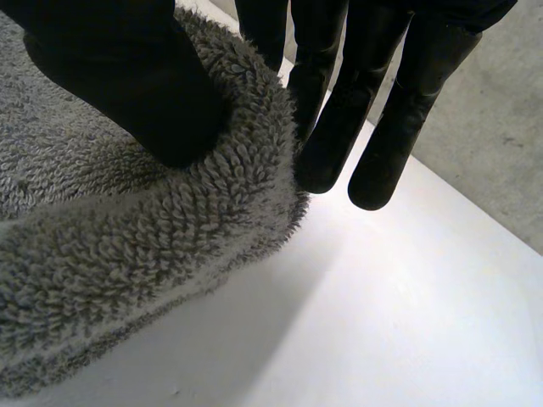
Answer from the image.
Operator: Which is more close to camera, the spot at (337, 242) or the spot at (338, 379)? Format: JSON
Robot: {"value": "spot at (338, 379)"}
Operator: Does the spot at (340, 362) appear closer to the camera than the spot at (495, 321) in this picture? Format: JSON
Robot: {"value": true}
Operator: How far is it from the spot at (338, 379) over to the spot at (337, 242)? Give it in m. Format: JSON
Robot: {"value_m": 0.117}
Operator: From the camera, how far is the spot at (361, 242)? Give it in m. Format: JSON
Robot: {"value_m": 0.308}
Operator: I'd like to know the distance between the spot at (399, 298) and the spot at (495, 321). Give it in m. Format: JSON
Robot: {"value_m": 0.131}
